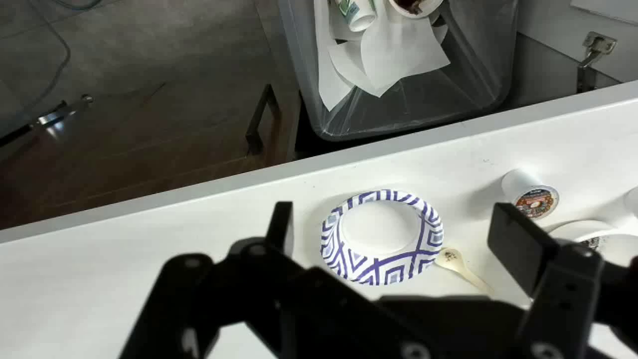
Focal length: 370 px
width of the bowl at pixel (382, 230), in millimetres? Leave out the unit. Answer: 150
How far off is the spoon at pixel (448, 260) from the bowl at pixel (382, 230), in millimetres? Leave out the unit. Answer: 110
